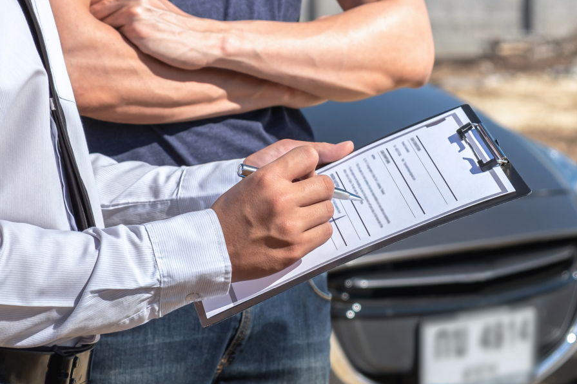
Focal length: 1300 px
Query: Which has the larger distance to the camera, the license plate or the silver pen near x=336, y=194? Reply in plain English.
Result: Of the license plate and the silver pen near x=336, y=194, the one farther from the camera is the license plate.
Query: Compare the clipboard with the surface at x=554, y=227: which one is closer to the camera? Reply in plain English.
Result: In the comparison between the clipboard and the surface at x=554, y=227, the closer to the camera is the clipboard.
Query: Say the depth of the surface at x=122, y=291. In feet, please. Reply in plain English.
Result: The surface at x=122, y=291 sits 4.0 ft from the camera.
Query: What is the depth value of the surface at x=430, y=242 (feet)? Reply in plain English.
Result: The surface at x=430, y=242 has a depth from the camera of 7.0 ft.
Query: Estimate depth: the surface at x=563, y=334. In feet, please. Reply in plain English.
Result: The camera depth at the surface at x=563, y=334 is 7.4 ft.
